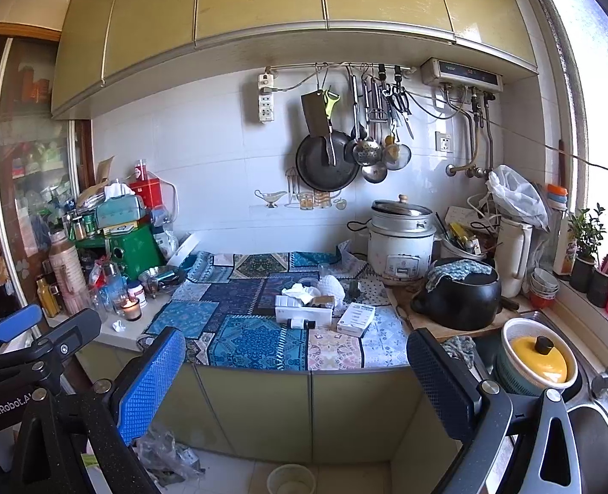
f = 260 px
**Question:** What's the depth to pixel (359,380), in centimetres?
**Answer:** 61.3 centimetres

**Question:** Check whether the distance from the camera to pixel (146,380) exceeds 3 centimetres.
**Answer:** Yes

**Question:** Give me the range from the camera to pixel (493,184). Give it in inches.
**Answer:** 25.2 inches

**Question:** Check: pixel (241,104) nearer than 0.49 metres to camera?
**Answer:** No

